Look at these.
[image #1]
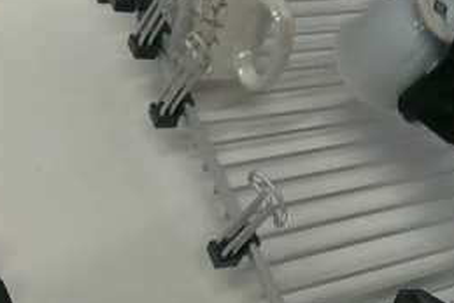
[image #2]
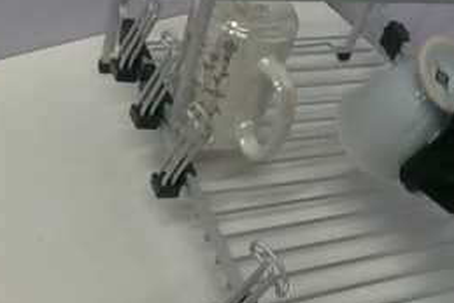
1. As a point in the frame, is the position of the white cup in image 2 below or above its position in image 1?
below
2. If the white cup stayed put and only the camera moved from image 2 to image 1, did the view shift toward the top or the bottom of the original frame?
the bottom
